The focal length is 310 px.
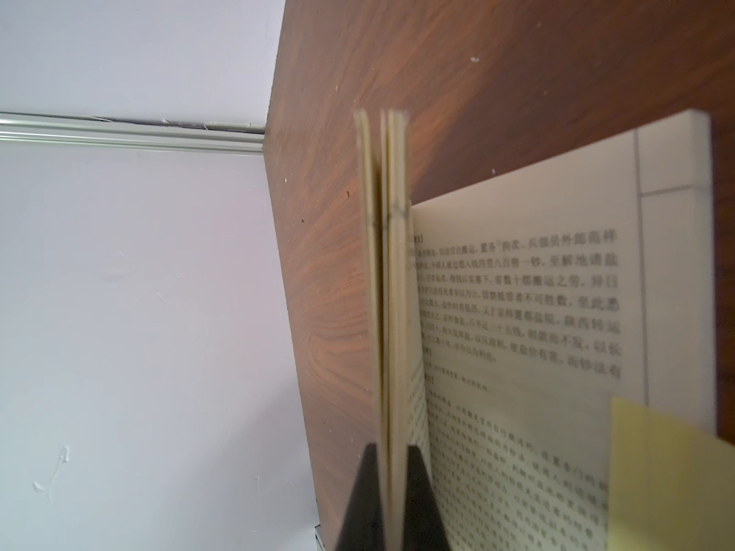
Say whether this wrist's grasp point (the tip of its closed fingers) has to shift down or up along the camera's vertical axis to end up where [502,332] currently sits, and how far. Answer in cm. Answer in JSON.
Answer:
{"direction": "up", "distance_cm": 3.0}

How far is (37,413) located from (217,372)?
9.48 inches

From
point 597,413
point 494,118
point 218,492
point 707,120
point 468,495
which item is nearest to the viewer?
point 707,120

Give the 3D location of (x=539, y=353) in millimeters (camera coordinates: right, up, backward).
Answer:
(61, -26, -108)

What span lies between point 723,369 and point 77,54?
2.238 feet

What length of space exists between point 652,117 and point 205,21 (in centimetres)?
55.1

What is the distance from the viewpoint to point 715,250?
67 millimetres

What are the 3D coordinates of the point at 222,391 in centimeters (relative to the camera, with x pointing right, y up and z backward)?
(-26.3, -19.8, -56.9)

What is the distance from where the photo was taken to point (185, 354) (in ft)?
1.822

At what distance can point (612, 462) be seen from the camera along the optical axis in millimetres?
90

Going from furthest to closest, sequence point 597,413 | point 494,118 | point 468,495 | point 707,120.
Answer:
point 468,495 → point 494,118 → point 597,413 → point 707,120

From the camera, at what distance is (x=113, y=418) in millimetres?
507

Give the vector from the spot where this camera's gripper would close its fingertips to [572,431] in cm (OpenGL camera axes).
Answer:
(6.5, 0.3, -0.5)

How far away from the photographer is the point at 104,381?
50.8 centimetres

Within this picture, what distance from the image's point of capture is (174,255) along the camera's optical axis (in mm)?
568

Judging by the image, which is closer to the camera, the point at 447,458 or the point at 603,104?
the point at 603,104

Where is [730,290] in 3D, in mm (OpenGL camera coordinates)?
(81, -3, -66)

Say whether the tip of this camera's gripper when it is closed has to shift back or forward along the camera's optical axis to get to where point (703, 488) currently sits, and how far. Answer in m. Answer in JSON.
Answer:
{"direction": "back", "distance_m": 0.023}

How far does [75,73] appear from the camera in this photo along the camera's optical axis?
0.465 metres

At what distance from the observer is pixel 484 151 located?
123 millimetres

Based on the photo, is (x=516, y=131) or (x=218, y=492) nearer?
(x=516, y=131)

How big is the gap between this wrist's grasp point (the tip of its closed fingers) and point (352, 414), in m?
0.226

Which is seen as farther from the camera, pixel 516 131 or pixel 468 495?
pixel 468 495

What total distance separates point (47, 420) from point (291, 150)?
1.728 ft

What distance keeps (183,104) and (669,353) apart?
0.692 m

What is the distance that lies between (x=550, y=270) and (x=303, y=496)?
2.171 feet

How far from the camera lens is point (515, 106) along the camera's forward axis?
0.357 feet
